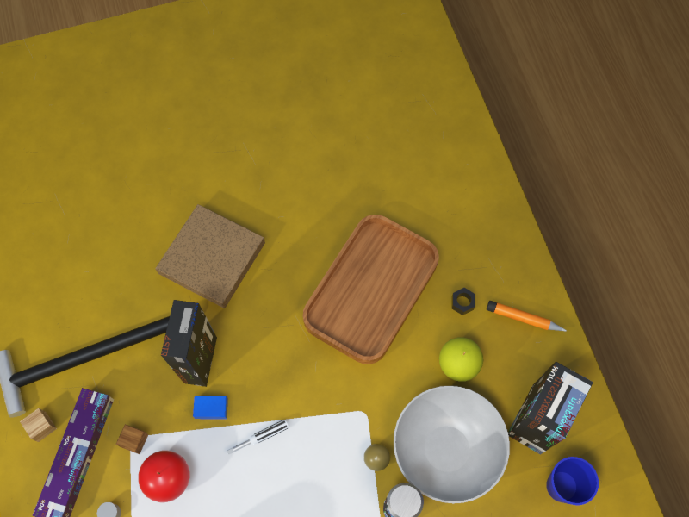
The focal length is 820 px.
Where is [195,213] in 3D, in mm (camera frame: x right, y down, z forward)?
(-266, -80, 1466)

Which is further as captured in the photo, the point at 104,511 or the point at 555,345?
the point at 555,345

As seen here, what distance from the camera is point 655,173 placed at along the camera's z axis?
2574 mm

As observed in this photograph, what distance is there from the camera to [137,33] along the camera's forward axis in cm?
163.9

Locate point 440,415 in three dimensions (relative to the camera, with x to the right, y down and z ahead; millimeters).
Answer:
(158, 258, 1354)

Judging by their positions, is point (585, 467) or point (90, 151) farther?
point (90, 151)

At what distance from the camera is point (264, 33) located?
64.54 inches

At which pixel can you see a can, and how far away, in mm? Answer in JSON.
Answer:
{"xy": [403, 501], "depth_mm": 1185}

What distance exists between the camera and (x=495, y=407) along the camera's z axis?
1.368 metres

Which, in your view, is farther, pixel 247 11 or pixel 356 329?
pixel 247 11

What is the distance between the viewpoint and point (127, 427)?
1.322 meters

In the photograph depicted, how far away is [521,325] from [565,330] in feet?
0.242

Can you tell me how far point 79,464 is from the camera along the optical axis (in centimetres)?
129.8

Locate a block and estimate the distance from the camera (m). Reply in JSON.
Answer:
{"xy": [210, 407], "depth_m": 1.345}

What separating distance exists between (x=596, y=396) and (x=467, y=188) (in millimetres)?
433

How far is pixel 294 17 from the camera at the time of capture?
1653mm

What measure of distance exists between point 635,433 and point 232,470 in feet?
4.520

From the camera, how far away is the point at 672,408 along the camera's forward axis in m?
2.307

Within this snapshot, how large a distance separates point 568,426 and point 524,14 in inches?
76.66

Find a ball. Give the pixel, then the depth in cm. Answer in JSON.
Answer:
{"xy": [376, 457], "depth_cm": 129.7}

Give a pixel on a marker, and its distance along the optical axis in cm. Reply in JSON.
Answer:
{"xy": [523, 316], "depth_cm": 140.7}
